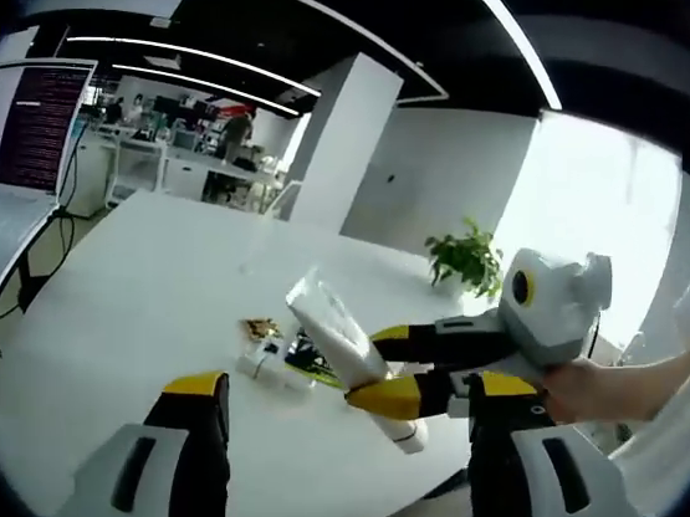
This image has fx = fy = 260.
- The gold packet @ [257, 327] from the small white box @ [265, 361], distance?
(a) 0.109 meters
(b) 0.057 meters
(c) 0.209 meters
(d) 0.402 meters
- (a)
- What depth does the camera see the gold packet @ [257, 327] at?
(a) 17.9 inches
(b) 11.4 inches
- (a)
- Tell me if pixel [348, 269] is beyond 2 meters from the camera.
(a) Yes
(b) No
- (b)
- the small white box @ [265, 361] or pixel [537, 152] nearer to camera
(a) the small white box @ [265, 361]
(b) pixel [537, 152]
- (a)
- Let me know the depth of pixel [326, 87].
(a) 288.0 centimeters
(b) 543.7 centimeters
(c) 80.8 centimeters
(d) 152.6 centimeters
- (a)
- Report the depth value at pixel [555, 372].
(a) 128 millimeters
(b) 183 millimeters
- (a)
